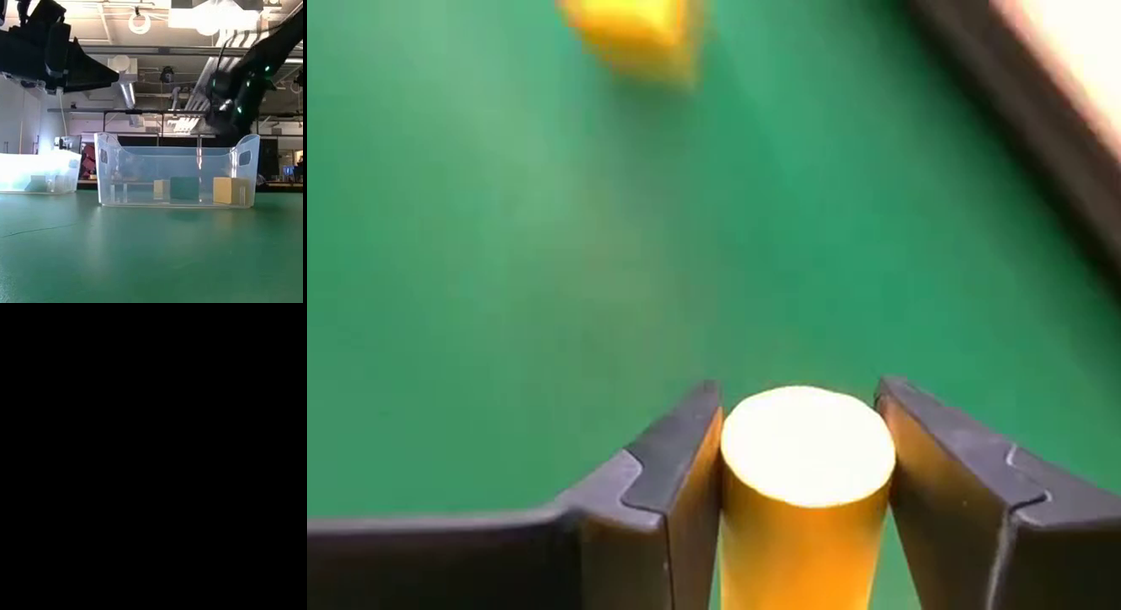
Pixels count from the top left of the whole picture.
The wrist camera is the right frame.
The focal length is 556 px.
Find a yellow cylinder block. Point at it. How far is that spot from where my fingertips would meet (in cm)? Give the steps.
Where the fingertips would meet: at (810, 402), depth ≈ 10.9 cm
Yellow cylinder block: at (808, 466), depth ≈ 8.8 cm
Ahead = object depth - fingertip depth = 8.8 - 10.9 = -2.1 cm
Right of the fingertips ≈ -0.2 cm
Down from the fingertips ≈ 0.7 cm
Distance = sqrt(ahead^2 + right^2 + down^2) = sqrt((-2.1)^2 + (-0.2)^2 + 0.7^2) = 2.2 cm
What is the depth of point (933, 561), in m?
0.08
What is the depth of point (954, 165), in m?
0.18
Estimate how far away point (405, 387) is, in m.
0.18
